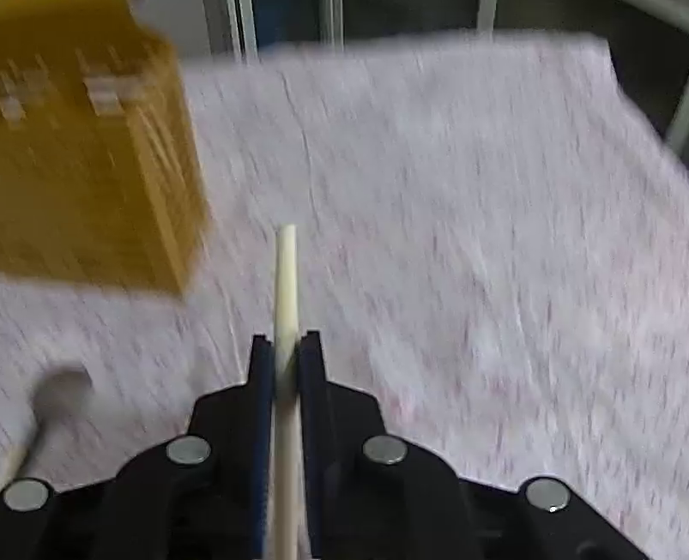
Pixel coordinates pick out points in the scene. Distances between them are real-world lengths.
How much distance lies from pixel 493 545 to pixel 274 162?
1.088 ft

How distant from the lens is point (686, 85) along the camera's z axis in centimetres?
80.1

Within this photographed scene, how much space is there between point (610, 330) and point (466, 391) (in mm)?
99

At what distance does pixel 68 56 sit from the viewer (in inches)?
9.34

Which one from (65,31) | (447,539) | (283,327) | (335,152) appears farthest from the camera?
(335,152)

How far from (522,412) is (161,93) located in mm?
237

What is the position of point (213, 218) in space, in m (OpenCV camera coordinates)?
(-0.085, -0.040, 0.336)

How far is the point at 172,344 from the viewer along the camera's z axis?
28.0 cm

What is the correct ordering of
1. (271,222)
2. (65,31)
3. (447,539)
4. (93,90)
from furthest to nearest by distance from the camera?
1. (271,222)
2. (93,90)
3. (65,31)
4. (447,539)

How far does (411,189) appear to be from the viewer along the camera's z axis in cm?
35.2

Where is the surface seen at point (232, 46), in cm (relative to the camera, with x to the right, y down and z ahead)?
(-28.0, -59.7, 124.0)

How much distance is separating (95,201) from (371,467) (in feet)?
0.65

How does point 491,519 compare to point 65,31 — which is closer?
point 491,519

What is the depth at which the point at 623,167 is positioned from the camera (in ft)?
1.21

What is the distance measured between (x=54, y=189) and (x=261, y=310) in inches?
5.15

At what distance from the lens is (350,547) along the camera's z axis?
73 mm

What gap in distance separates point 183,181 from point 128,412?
0.420ft

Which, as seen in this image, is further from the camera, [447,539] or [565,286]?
[565,286]

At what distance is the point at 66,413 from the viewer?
9.79 inches

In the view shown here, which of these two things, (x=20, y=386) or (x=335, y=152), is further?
(x=335, y=152)

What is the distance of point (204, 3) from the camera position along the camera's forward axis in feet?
3.81

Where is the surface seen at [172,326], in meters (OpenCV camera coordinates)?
(-0.096, 0.028, 0.287)

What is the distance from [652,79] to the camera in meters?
0.86
